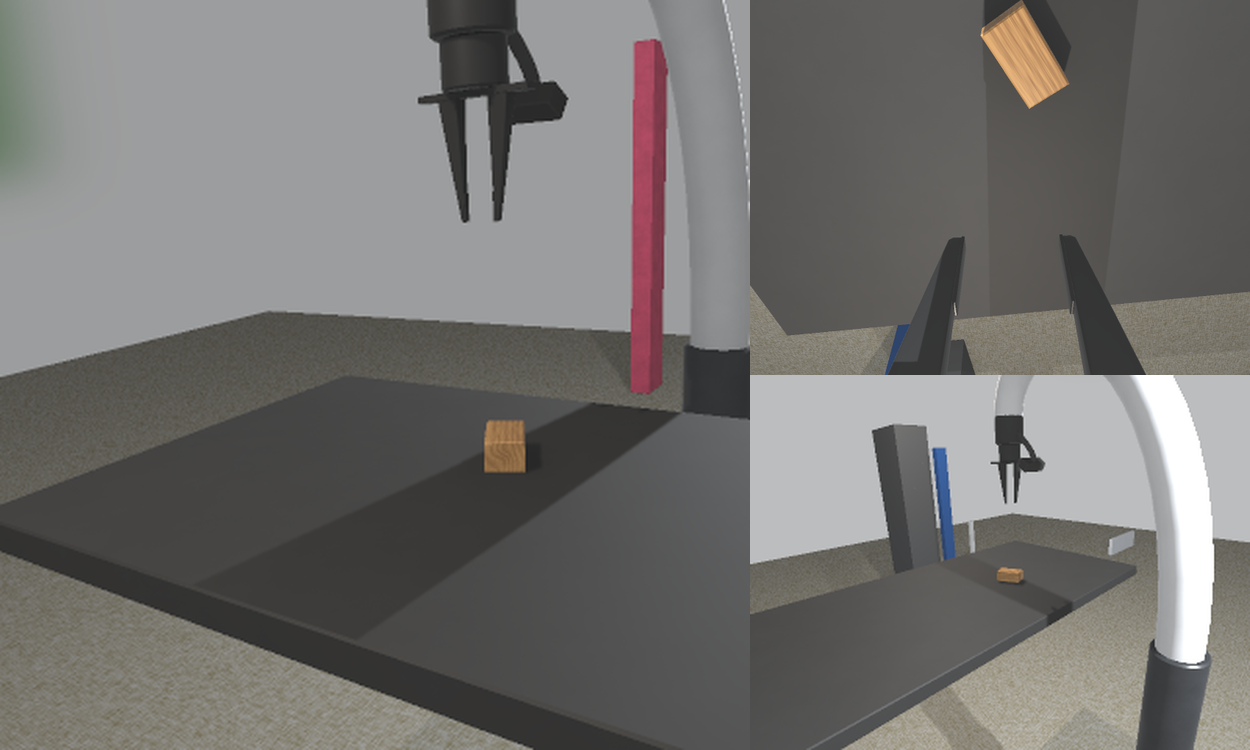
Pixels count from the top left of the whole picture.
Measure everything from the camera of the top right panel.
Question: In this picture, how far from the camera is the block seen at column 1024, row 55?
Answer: approx. 10.6 inches

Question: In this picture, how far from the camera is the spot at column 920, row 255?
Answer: approx. 16.4 inches

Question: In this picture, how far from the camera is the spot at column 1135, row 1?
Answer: approx. 10.9 inches

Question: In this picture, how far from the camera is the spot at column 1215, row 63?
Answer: approx. 11.9 inches

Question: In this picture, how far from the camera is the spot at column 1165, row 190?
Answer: approx. 14.6 inches

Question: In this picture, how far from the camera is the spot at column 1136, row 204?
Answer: approx. 14.9 inches

